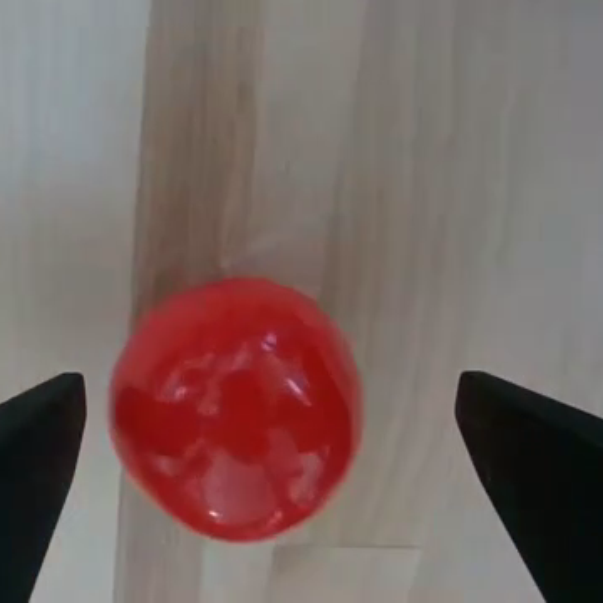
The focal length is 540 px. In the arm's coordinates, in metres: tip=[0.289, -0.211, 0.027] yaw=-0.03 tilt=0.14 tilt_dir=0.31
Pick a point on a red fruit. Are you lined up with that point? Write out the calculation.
Red fruit: pixel (235, 411)
Going straight down, the gripper lands at: (277, 401)
Offset right in the image ≈ -0.010 m
Offset up in the image ≈ 0.006 m
Image right, in the arm's axes = (cos(yaw), sin(yaw)) = (cos(-0.03), sin(-0.03)) = (1.000, -0.030)
Image up, in the arm's axes = (-sin(yaw), cos(yaw)) = (0.030, 1.000)
Move = offset right * image right + offset up * image up = -0.010 * (1.000, -0.030) + 0.006 * (0.030, 1.000) = (-0.010, 0.006) m
Target = tip + move = (0.289, -0.211) + (-0.010, 0.006) = (0.279, -0.205) m
Length of the move = sqrt((-0.010)^2 + 0.006^2) = 0.012 m
Lined up (within 0.02 m)? 0.012 < 0.02, so yes
